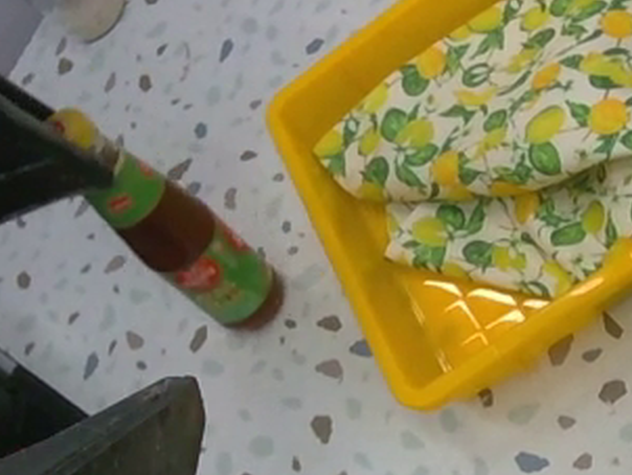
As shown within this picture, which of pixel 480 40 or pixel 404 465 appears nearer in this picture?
pixel 404 465

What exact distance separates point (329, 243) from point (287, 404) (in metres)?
0.120

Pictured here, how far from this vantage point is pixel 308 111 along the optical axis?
56.6 cm

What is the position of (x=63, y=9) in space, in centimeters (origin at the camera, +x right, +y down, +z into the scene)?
(-21.9, -20.0, 77.7)

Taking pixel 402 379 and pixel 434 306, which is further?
pixel 434 306

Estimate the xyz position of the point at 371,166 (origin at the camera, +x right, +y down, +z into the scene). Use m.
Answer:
(0.036, -0.045, 0.532)

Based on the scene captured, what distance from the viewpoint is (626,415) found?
426 mm

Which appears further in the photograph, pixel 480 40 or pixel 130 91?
pixel 130 91

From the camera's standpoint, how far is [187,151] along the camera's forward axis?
68.4cm

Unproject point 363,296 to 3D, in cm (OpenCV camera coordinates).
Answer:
(2.7, 3.4, 47.2)

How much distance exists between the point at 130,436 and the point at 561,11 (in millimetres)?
460

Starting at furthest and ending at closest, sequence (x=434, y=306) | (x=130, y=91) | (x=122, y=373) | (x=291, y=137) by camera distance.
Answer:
(x=130, y=91)
(x=122, y=373)
(x=291, y=137)
(x=434, y=306)

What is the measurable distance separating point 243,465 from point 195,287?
123 mm

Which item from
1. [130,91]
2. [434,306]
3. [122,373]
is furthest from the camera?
[130,91]

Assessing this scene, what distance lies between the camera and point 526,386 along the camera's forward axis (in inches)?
18.22

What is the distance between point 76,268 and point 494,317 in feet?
1.218

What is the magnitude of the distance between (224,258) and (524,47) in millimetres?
229

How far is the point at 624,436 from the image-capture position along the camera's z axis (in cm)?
42.3

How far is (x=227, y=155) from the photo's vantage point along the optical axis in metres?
0.660

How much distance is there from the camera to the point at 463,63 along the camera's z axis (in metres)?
0.529

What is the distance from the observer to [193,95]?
2.314 ft

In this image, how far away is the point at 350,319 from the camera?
544 mm
